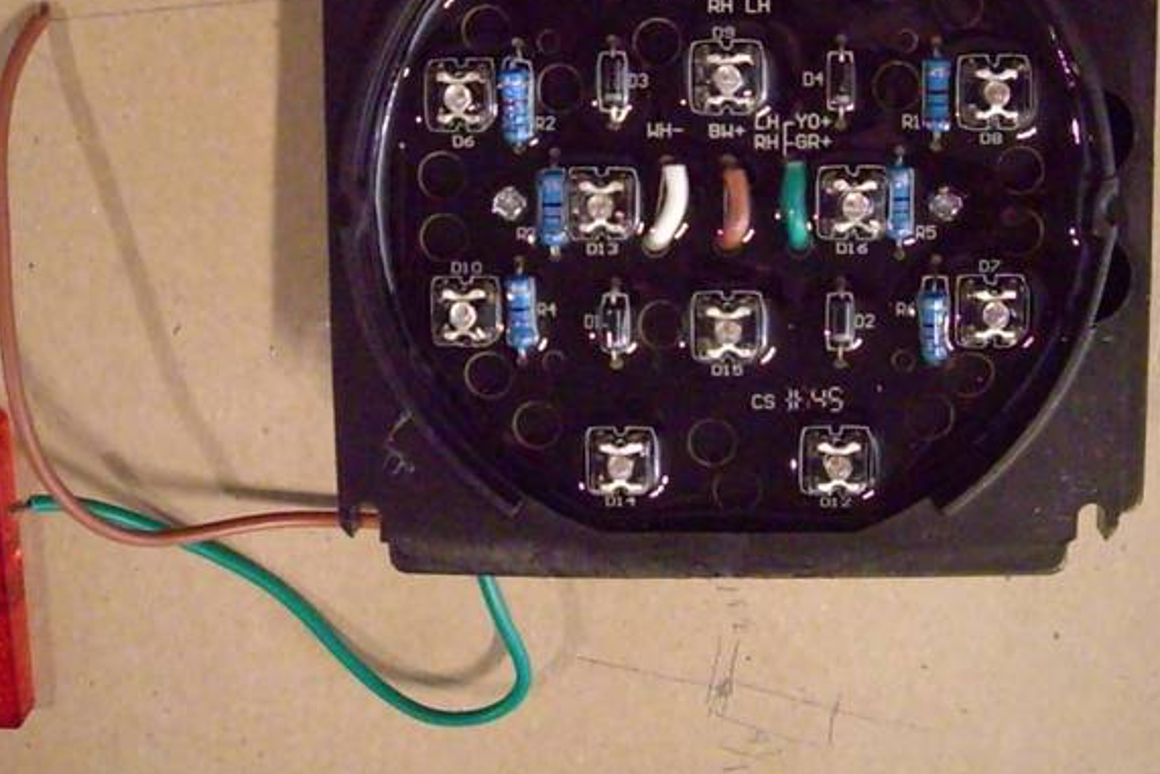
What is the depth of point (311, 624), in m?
0.206
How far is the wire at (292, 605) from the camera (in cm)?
21.1
